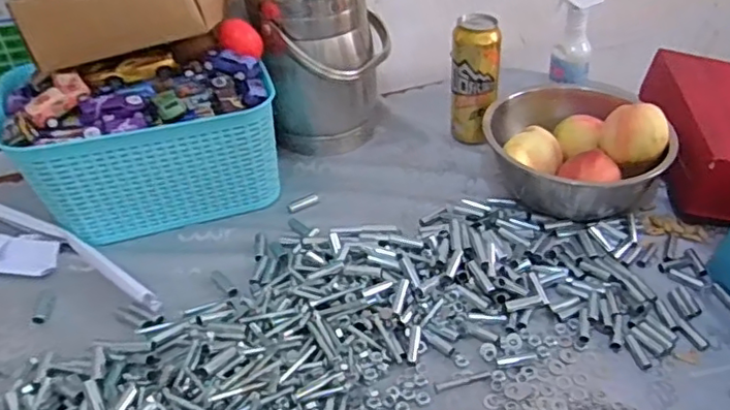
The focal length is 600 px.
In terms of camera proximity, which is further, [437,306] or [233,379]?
[437,306]

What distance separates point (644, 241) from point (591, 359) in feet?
0.66

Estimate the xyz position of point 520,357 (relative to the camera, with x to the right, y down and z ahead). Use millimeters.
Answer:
(154, 149, 558)

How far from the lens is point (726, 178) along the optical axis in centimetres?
64.8

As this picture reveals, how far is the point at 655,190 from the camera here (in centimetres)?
76.2

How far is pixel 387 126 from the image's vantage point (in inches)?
36.89

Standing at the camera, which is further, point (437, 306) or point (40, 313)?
point (40, 313)

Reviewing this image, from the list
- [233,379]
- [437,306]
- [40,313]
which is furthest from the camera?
[40,313]

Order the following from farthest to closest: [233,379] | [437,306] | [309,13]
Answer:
[309,13], [437,306], [233,379]

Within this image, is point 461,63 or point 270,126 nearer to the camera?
point 270,126

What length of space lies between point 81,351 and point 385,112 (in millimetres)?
534

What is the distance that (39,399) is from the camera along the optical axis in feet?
1.88

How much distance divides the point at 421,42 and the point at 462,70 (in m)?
0.23

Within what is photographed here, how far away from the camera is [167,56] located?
759 mm

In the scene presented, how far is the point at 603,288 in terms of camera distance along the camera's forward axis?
62.1cm

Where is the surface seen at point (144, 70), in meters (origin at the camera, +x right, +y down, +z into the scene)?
(-0.237, -0.146, 0.755)

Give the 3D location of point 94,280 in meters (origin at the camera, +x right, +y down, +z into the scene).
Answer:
(-0.282, 0.086, 0.706)

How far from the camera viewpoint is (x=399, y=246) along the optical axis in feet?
2.19

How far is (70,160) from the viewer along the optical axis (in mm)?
683

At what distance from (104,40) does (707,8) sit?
114.8 centimetres

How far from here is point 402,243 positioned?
67.0cm

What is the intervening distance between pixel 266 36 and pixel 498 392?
0.51 metres

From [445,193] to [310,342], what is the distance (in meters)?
0.30
